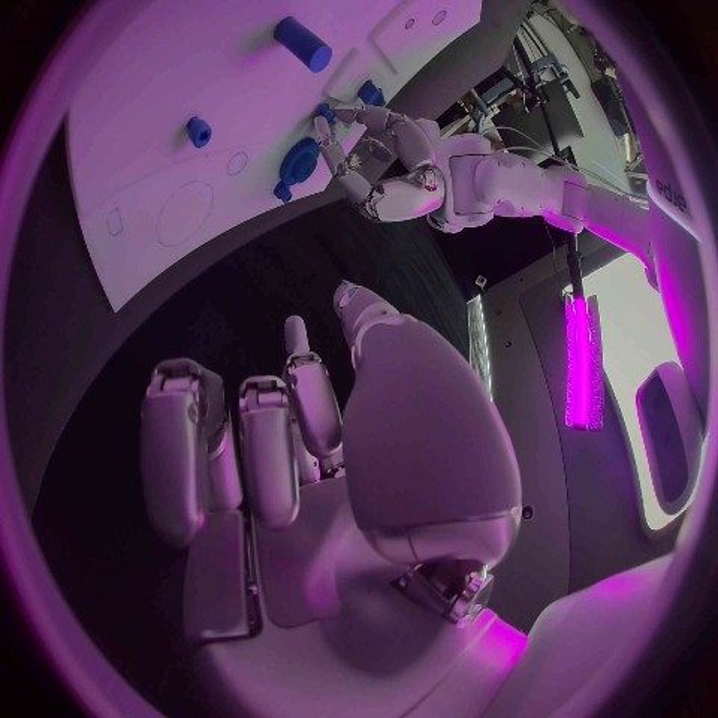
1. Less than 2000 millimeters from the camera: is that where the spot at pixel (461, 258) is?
Nope
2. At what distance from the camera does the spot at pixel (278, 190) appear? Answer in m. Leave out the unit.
0.234
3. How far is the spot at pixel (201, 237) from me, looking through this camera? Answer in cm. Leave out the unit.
17.7
